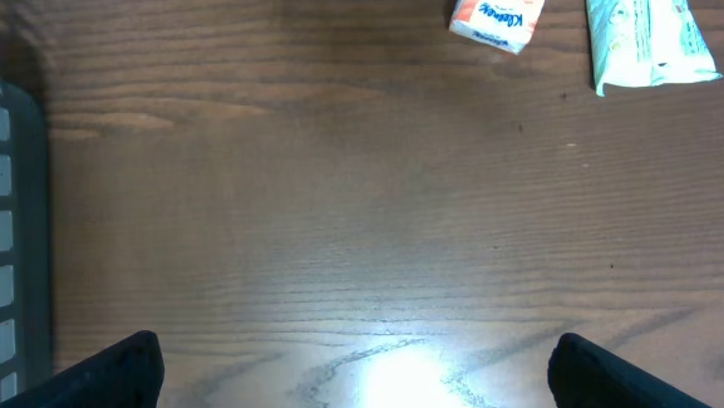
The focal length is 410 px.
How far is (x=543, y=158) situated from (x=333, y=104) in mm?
160

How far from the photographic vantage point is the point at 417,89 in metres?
0.30

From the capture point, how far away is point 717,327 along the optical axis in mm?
297

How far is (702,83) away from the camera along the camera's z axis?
0.30 meters

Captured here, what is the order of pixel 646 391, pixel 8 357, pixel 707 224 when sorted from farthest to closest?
pixel 707 224
pixel 8 357
pixel 646 391

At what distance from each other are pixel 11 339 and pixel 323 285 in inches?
8.48

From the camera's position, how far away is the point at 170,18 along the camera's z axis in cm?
31.1

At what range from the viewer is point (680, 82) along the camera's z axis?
0.972 ft

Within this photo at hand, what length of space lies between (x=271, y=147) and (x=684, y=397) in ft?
0.93

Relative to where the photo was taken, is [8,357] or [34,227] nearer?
[8,357]

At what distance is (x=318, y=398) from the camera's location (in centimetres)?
31.1

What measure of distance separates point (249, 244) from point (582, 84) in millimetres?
274

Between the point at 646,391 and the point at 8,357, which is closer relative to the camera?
the point at 646,391

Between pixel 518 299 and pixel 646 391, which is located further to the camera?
pixel 518 299

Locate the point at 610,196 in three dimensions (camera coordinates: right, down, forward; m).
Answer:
(0.181, -0.005, 0.299)

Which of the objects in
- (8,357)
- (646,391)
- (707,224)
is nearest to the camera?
(646,391)

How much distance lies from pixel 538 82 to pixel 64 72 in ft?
1.20

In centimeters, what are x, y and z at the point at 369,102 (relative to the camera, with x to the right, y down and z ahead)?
(0.5, -7.6, 30.6)

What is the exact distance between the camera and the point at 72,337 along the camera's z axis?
31.8 cm

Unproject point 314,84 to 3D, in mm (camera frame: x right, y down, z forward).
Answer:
(-36, -90, 308)

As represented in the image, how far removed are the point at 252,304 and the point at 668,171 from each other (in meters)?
0.32

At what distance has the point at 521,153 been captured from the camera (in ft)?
0.99

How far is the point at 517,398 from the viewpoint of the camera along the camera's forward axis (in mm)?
304
